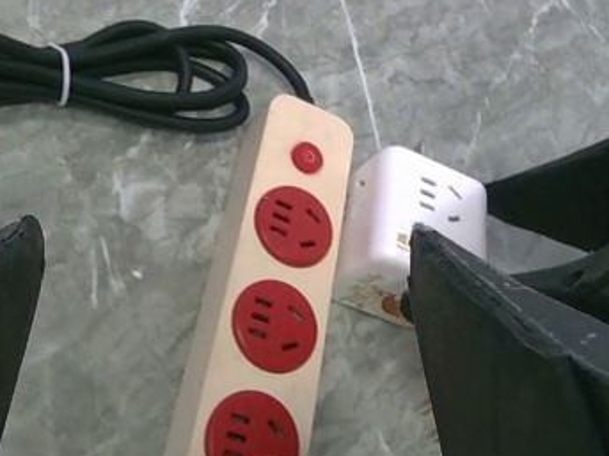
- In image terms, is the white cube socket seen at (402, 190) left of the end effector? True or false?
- false
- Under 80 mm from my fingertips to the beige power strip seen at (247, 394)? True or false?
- false
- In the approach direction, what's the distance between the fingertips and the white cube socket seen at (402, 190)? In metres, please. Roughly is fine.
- 0.10 m or so.
